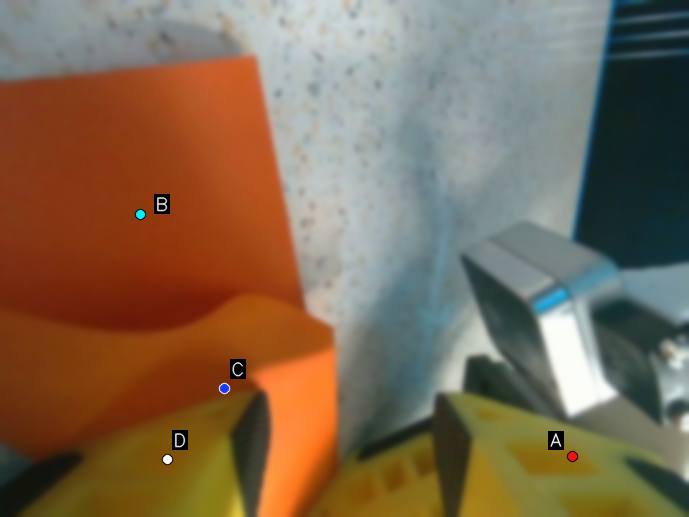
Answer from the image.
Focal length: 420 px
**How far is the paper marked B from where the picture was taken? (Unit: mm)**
roughly 67 mm

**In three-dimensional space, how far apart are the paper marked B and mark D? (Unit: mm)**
roughly 38 mm

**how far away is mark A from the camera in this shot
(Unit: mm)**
roughly 64 mm

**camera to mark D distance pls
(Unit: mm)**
roughly 62 mm

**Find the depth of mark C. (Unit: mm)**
roughly 81 mm

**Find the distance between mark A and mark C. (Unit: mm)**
roughly 61 mm

